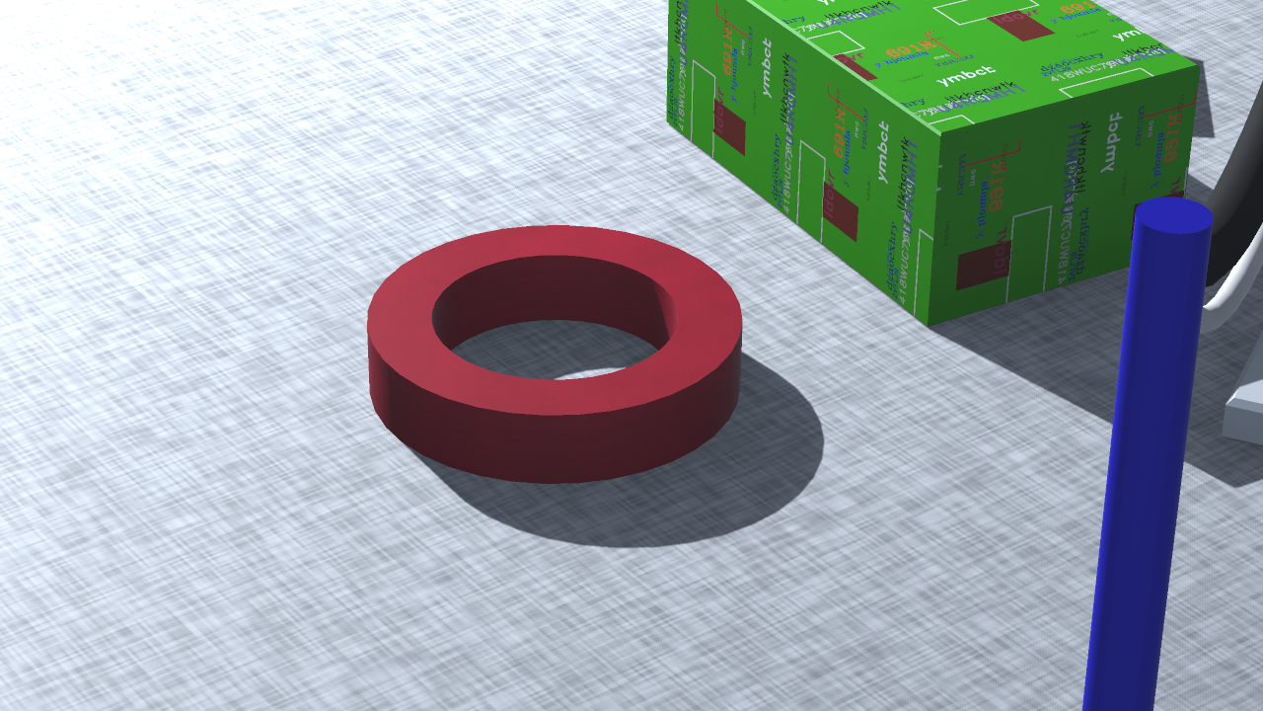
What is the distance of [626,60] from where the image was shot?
1.16m

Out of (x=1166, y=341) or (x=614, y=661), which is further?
(x=614, y=661)

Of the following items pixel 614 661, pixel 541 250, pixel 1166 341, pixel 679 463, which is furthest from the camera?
pixel 541 250

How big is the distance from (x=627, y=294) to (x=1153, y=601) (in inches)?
13.16

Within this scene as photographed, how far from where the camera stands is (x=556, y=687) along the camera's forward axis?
83.1 cm

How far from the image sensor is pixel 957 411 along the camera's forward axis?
3.127 ft

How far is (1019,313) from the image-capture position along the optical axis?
100.5 centimetres

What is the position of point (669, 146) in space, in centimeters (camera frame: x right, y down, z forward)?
(1.4, -7.4, 110.3)

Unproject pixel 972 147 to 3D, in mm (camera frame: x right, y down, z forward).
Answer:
(107, -65, 969)

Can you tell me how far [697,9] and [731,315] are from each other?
16.4 centimetres

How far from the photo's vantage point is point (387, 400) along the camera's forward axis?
93.5 cm

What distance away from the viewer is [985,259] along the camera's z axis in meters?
0.99

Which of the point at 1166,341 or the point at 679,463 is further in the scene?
the point at 679,463

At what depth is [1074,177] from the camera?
1.00 meters

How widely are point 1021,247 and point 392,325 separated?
208 mm

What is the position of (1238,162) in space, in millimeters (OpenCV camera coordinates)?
(140, -45, 715)

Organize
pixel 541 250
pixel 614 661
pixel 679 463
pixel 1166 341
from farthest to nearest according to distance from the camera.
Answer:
pixel 541 250 → pixel 679 463 → pixel 614 661 → pixel 1166 341

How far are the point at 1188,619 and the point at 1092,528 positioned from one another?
4.9 cm

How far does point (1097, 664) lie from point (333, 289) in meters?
0.39

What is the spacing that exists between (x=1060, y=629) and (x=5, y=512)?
306 mm

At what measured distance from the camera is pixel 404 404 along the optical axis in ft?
3.04

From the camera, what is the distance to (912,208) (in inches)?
38.80

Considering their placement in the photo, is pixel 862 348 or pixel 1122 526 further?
pixel 862 348
